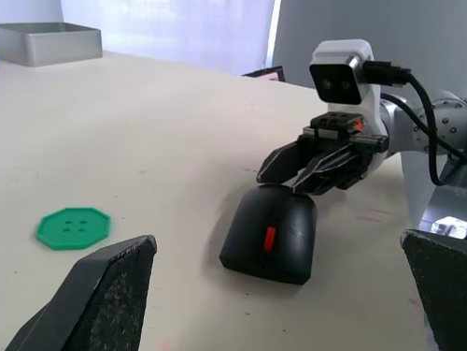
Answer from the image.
Q: How about the mouse, does it exceed 90 mm across?
A: Nope
